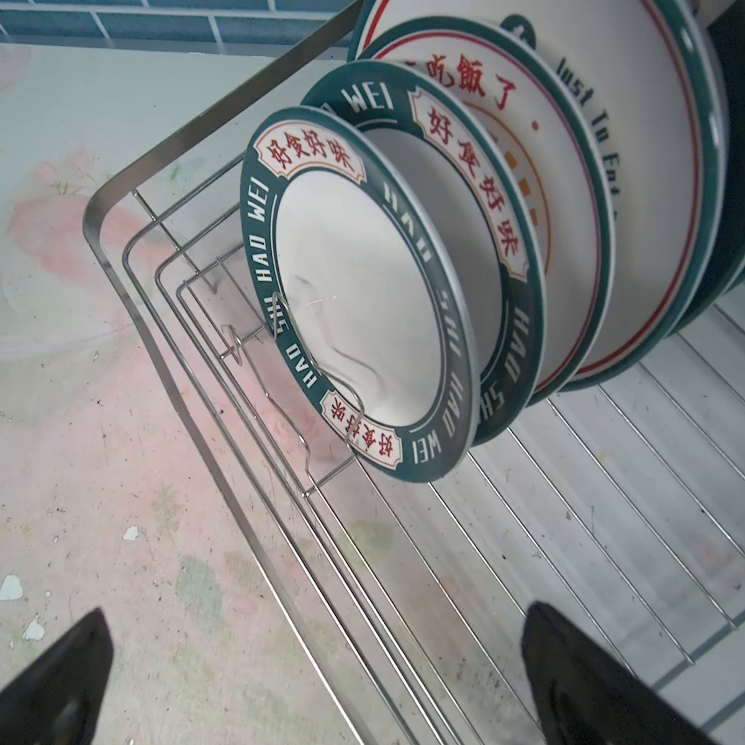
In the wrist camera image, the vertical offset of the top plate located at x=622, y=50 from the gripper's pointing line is 12 cm up.
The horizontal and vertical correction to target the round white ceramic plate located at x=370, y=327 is 3 cm right and 2 cm up.
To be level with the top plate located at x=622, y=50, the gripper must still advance 11 cm.
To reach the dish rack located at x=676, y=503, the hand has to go right.
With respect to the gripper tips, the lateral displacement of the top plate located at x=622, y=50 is 10 cm right.
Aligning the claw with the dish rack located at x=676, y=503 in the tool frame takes 24 cm right and 10 cm down.
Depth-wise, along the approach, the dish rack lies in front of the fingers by 15 cm.
